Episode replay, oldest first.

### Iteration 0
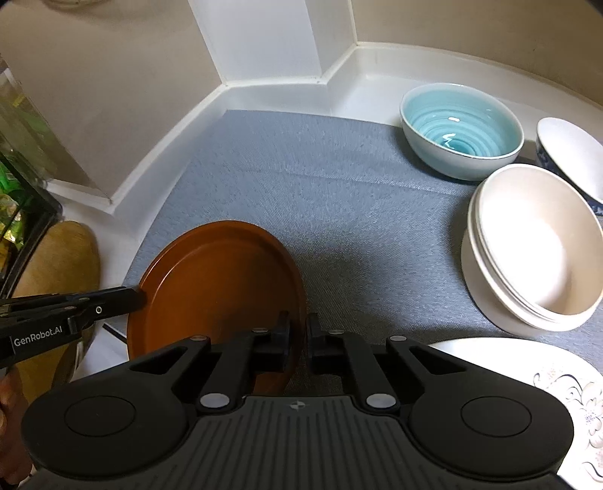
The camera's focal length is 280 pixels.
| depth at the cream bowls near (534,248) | 17 centimeters |

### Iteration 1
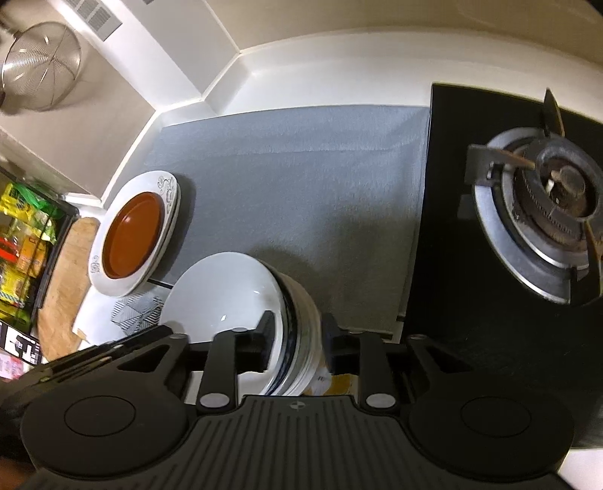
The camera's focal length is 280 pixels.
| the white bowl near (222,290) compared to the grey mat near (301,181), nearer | the white bowl |
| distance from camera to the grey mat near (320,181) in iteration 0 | 25 centimeters |
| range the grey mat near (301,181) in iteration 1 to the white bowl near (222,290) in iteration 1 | 19 centimeters |
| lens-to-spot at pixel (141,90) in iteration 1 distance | 44 centimeters |
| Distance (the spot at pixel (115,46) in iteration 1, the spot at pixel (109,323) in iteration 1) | 47 centimeters |
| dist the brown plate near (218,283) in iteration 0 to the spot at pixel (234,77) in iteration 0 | 30 centimeters |
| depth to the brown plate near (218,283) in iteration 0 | 18 centimeters |
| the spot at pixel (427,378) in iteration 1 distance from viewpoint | 6 centimeters |
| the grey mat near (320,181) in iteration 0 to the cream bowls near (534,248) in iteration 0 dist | 20 centimeters |
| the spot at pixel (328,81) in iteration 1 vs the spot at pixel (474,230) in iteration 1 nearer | the spot at pixel (474,230) in iteration 1 |
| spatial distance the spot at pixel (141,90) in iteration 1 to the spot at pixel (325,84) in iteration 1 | 36 centimeters |
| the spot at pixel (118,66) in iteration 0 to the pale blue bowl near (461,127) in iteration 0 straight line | 36 centimeters |
